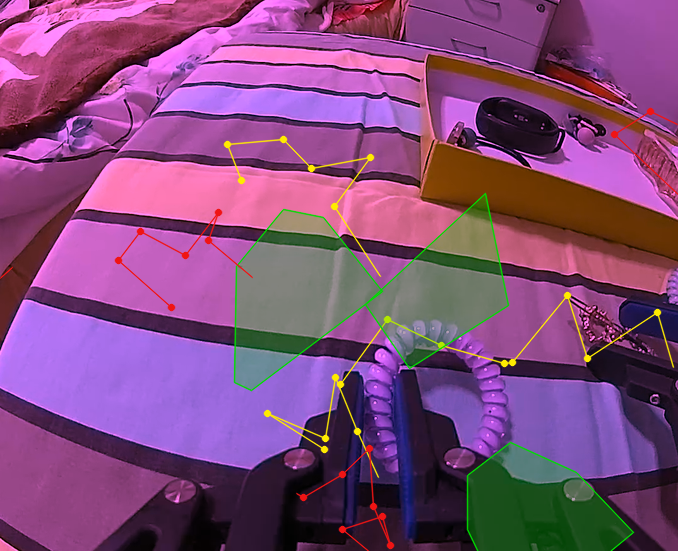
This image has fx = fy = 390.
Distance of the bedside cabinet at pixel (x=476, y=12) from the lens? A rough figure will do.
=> The bedside cabinet at pixel (x=476, y=12) sits about 32 inches away.
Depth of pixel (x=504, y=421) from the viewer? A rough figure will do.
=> It's about 5 inches away.
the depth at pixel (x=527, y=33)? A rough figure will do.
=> Looks like 31 inches.
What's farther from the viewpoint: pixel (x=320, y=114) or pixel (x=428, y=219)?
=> Pixel (x=320, y=114), by depth.
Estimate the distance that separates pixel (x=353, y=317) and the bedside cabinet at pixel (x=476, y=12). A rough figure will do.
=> approx 40 inches
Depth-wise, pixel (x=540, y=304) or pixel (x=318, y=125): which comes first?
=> Closer: pixel (x=540, y=304)
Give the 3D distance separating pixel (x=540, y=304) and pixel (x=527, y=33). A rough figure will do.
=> Straight line: 38 inches.
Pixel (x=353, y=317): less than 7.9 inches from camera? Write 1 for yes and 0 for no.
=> 1
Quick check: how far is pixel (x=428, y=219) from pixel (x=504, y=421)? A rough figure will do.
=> About 4 inches.
